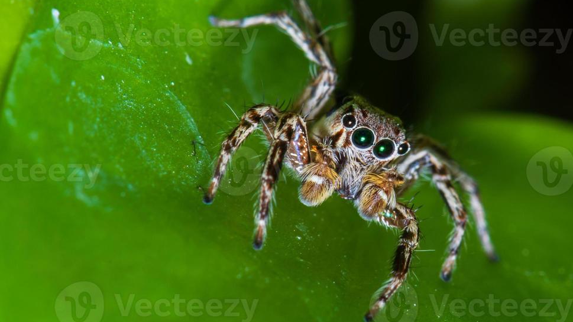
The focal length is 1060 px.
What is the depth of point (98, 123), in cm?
3.0
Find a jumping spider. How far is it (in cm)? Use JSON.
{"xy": [347, 150], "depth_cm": 4.4}
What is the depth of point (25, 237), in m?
0.028
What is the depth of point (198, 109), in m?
0.033
